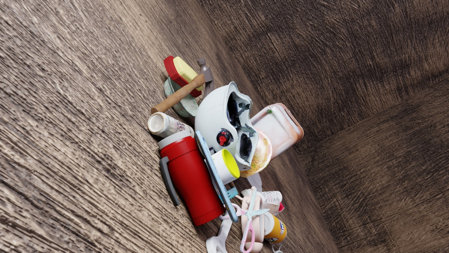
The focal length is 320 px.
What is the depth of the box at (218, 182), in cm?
71.2
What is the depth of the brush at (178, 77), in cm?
99.9
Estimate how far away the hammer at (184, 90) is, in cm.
90.3
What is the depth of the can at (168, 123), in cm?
78.7
